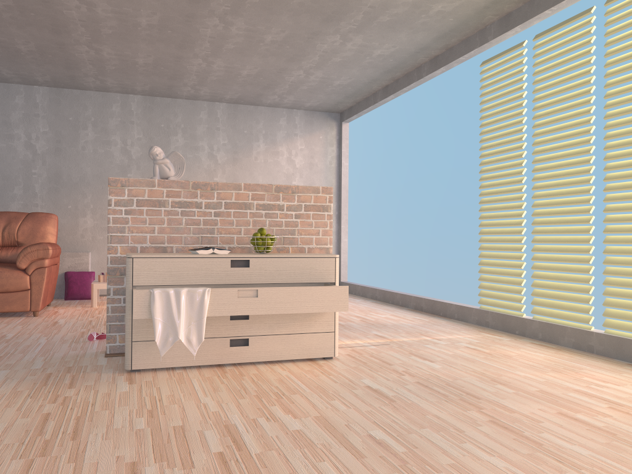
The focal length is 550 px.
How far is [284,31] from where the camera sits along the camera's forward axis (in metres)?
4.66

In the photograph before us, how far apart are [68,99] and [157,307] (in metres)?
4.84

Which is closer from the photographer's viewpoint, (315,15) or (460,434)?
(460,434)

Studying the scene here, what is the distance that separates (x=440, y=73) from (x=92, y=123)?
411cm

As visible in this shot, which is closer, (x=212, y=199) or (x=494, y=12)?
(x=212, y=199)

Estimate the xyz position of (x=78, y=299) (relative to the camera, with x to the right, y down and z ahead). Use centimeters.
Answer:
(-268, 70, 618)

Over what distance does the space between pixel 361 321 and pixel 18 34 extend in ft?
12.8

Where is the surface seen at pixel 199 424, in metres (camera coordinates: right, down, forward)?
(-0.44, 0.70, 2.05)

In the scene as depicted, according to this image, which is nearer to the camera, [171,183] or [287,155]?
[171,183]

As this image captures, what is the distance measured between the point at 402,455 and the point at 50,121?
6.12 metres

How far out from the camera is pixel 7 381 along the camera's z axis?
2.64 meters

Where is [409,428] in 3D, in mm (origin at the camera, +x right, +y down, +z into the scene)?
(346, 710, 2028)

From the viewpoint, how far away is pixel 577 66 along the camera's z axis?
3.61m

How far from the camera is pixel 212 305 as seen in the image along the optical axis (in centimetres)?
275

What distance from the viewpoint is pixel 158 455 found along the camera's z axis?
176 cm

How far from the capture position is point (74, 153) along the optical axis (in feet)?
21.4

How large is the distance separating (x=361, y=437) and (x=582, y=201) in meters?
2.45

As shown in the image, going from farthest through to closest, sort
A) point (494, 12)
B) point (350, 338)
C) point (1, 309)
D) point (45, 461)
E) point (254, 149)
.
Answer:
1. point (254, 149)
2. point (1, 309)
3. point (494, 12)
4. point (350, 338)
5. point (45, 461)

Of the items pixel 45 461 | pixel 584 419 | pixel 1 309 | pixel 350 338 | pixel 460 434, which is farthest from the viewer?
pixel 1 309

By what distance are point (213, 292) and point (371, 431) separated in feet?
3.71

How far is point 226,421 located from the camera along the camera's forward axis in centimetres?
208

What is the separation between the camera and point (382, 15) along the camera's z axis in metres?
4.29

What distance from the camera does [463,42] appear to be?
4819 millimetres
